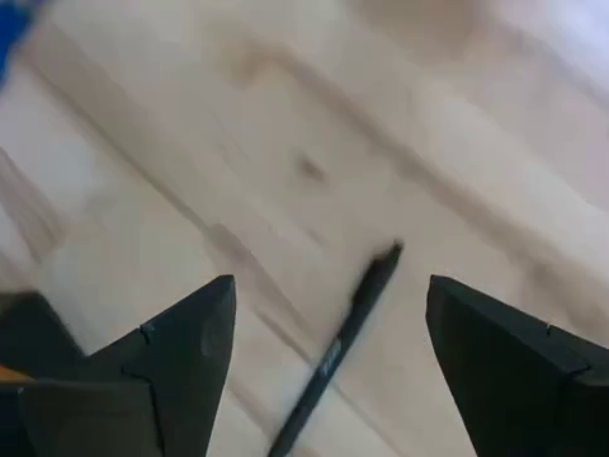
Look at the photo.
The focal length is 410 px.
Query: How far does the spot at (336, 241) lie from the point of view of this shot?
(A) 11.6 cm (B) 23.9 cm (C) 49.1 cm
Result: B
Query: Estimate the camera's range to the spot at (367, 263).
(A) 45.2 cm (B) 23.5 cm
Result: B
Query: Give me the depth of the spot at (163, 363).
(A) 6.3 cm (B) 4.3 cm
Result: A
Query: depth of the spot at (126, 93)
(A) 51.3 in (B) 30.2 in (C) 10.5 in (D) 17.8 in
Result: C
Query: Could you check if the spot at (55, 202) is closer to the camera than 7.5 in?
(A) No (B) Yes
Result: A
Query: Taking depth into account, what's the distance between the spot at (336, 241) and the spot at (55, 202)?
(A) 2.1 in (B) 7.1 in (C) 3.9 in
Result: B
